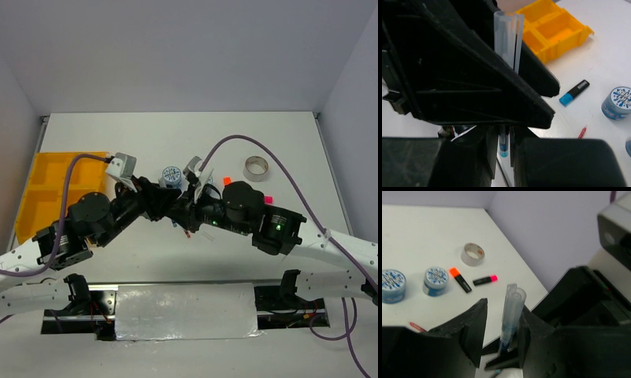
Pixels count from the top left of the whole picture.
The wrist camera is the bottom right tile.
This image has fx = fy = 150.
Which would the camera see as farther away: the spot at 501,351 or the spot at 408,228?
The spot at 408,228.

Which would the camera see as farther away: the spot at 480,239 or the spot at 425,222?
The spot at 480,239.

Which would the camera see as farther away: the spot at 468,336 or the spot at 594,347?
The spot at 468,336.

Can you measure the spot at 501,351 to the spot at 480,239? Round it.
Roughly 66 cm.

How far away does the spot at 620,293 sit from the point where this was shot? Round it.
Roughly 12 cm.

